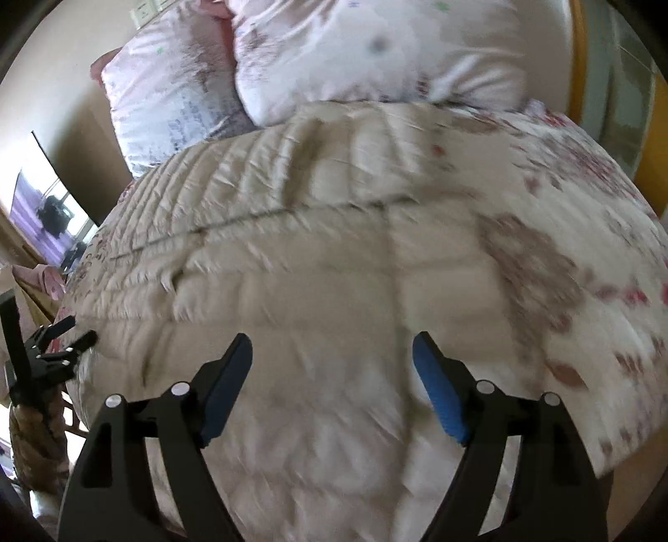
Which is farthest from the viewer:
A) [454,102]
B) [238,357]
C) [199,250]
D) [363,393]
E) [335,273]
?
[454,102]

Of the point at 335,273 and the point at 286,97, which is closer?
the point at 335,273

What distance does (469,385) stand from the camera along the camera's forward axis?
72 millimetres

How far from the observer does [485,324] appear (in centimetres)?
12.4

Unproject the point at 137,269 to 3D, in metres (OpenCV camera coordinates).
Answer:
(-0.263, -0.005, 0.273)

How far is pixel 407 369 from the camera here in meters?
0.129

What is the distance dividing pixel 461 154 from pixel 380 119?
109 mm

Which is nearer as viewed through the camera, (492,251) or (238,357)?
(238,357)

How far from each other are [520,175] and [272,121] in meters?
0.406

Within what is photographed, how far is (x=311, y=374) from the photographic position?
13.6 centimetres

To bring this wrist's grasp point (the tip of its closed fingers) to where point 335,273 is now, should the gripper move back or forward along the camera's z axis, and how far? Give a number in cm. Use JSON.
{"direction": "forward", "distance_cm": 4.8}

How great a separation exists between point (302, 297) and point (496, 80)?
46.0 cm

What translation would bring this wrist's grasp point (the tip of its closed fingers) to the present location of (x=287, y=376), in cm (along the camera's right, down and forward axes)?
(-2.7, 2.3, 0.8)

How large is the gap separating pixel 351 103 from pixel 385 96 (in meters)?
0.056

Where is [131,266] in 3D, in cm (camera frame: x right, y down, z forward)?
(-28.8, -1.0, 28.5)

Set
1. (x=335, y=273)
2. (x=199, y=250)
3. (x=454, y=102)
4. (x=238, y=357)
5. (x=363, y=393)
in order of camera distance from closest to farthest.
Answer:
(x=238, y=357)
(x=363, y=393)
(x=335, y=273)
(x=199, y=250)
(x=454, y=102)

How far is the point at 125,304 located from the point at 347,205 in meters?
0.275

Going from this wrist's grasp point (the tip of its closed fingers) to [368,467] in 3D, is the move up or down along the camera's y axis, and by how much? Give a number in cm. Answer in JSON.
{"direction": "down", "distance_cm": 6.0}

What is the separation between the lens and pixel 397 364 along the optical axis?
0.430ft

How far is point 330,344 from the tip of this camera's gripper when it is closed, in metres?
0.017

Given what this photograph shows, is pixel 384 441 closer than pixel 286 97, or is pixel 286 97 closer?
pixel 384 441

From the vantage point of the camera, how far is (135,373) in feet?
0.509

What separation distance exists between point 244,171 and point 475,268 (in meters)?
0.241

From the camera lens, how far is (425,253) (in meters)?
0.171

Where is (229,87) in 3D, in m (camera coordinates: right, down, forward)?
(-0.204, -0.366, 0.381)

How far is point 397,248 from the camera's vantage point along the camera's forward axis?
0.594 feet

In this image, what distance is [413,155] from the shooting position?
8.42 inches
